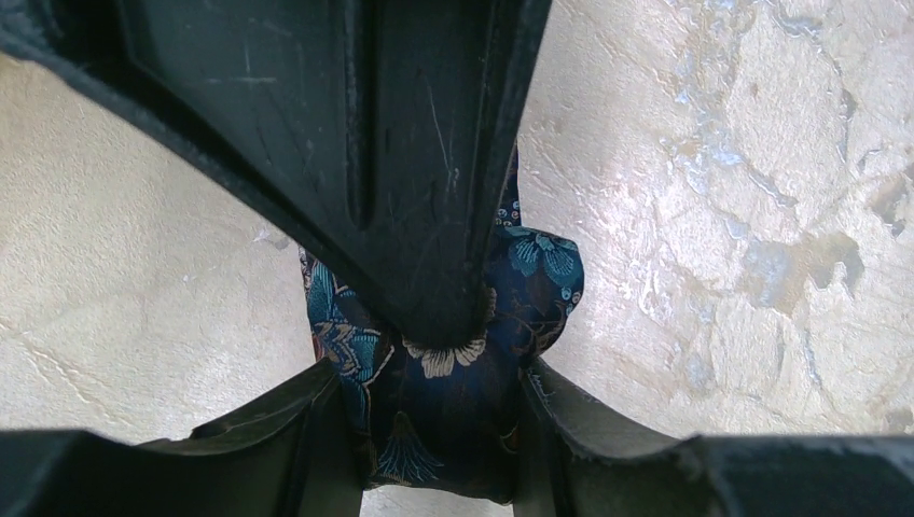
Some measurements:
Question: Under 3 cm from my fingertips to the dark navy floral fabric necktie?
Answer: Nope

